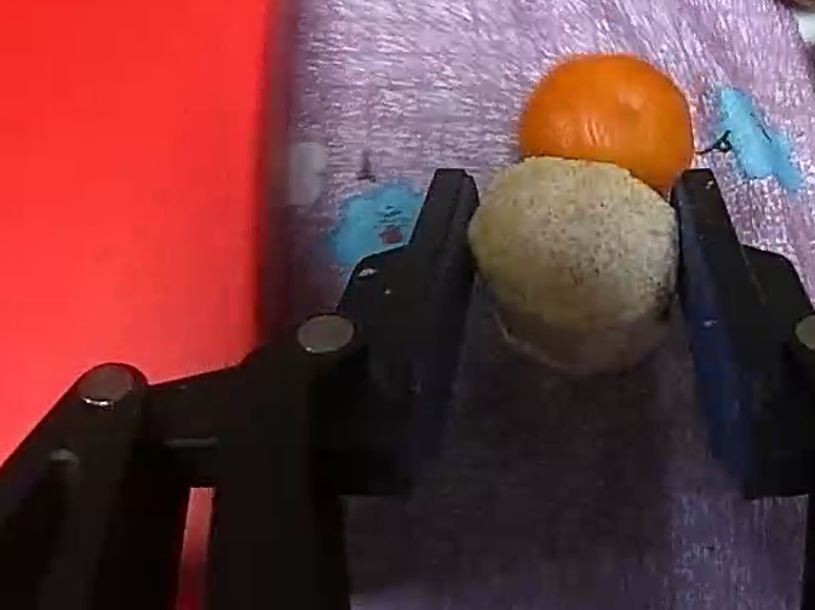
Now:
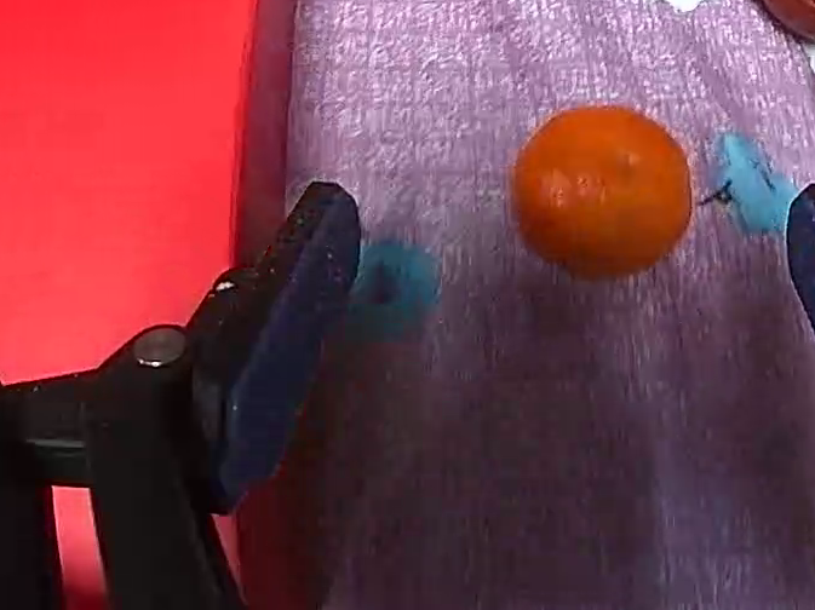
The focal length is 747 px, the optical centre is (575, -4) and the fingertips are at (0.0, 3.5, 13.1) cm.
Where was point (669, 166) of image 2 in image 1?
[673, 111]
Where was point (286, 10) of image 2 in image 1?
out of view
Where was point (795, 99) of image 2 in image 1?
[785, 61]
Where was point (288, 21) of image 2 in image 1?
out of view
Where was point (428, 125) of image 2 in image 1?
[434, 74]
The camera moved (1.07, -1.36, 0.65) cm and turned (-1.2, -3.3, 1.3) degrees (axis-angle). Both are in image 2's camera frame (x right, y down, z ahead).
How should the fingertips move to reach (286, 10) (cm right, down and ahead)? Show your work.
In image 1: out of view, so can't triangulate
Estimated depth: about 16.1 cm
Right of the camera: about -6.6 cm
Down from the camera: about 0.3 cm
From the fingertips = (right, down, depth) - fingertips = (-6.6, 0.3, 16.1) - (0.0, 3.5, 13.1) = (-6.6, -3.2, 3.0) cm
Is that point where the fingertips would close? no
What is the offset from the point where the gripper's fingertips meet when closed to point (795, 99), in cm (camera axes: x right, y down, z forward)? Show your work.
In image 1: (785, 61)
Lens distortion: small
With the camera's turn undone = (785, 61) rotated by (1.2, 3.3, -1.3) degrees = (833, 41)
Disparity in y = 41 - 99 = -58 px
Pixels from centre = 41 - (-4) = 45 px
Depth = (focal length * move down - pixels from centre * move ahead) / disparity = (747 * (-1.36) - 45 * 0.65) / (-58) = (-1015.92 - 29.25) / (-58) = -1045.17 / (-58) = 18.0 cm
Right of the camera: about 5.5 cm
Down from the camera: about 2.6 cm
From the fingertips = (right, down, depth) - fingertips = (5.5, 2.6, 18.0) - (0.0, 3.5, 13.1) = (5.5, -0.9, 4.9) cm
Is that point where the fingertips would close? no
